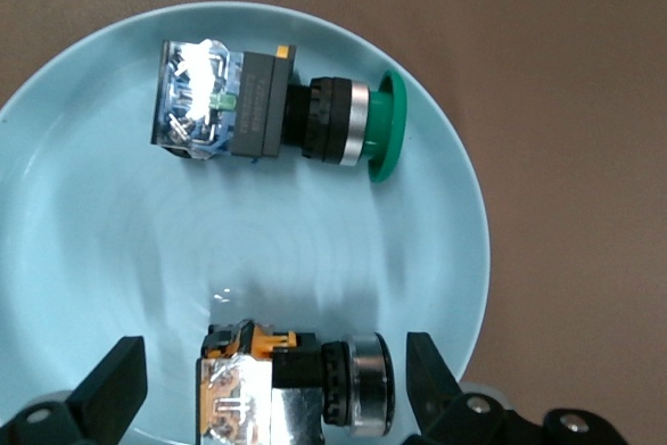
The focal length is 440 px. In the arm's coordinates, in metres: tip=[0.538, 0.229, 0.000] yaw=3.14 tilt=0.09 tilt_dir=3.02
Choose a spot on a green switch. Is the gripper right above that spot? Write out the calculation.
Green switch: at (269, 112)
Where the gripper would land: (278, 343)
Offset right in the picture ≈ -0.001 m
Offset up in the picture ≈ 0.085 m
Picture right, in the arm's axes = (cos(yaw), sin(yaw)) = (cos(3.14), sin(3.14)) = (-1.000, 0.002)
Picture up, in the arm's axes = (-sin(yaw), cos(yaw)) = (-0.002, -1.000)
Move = offset right × picture right + offset up × picture up = -0.001 × (-1.000, 0.002) + 0.085 × (-0.002, -1.000) = (0.001, -0.085) m
Target = tip + move = (0.538, 0.229) + (0.001, -0.085) = (0.539, 0.144) m
Length of the move = √(0.001² + (-0.085)²) = 0.085 m
Lined up (within 0.02 m)? 0.085 ≥ 0.02, so no
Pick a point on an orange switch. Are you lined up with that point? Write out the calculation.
Orange switch: at (295, 396)
Where the gripper would land: (278, 343)
Offset right in the picture ≈ 0.005 m
Offset up in the picture ≈ -0.011 m
Picture right, in the arm's axes = (cos(yaw), sin(yaw)) = (cos(3.14), sin(3.14)) = (-1.000, 0.002)
Picture up, in the arm's axes = (-sin(yaw), cos(yaw)) = (-0.002, -1.000)
Move = offset right × picture right + offset up × picture up = 0.005 × (-1.000, 0.002) + (-0.011) × (-0.002, -1.000) = (-0.005, 0.011) m
Target = tip + move = (0.538, 0.229) + (-0.005, 0.011) = (0.533, 0.240) m
Length of the move = √((-0.005)² + 0.011²) = 0.012 m
Lined up (within 0.02 m)? 0.012 < 0.02, so yes
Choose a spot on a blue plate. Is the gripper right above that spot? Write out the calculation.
Blue plate: at (41, 239)
Where the gripper would land: (278, 343)
Offset right in the picture ≈ -0.085 m
Offset up in the picture ≈ 0.042 m
Picture right, in the arm's axes = (cos(yaw), sin(yaw)) = (cos(3.14), sin(3.14)) = (-1.000, 0.002)
Picture up, in the arm's axes = (-sin(yaw), cos(yaw)) = (-0.002, -1.000)
Move = offset right × picture right + offset up × picture up = -0.085 × (-1.000, 0.002) + 0.042 × (-0.002, -1.000) = (0.085, -0.042) m
Target = tip + move = (0.538, 0.229) + (0.085, -0.042) = (0.623, 0.187) m
Length of the move = √(0.085² + (-0.042)²) = 0.095 m
Lined up (within 0.02 m)? 0.095 ≥ 0.02, so no
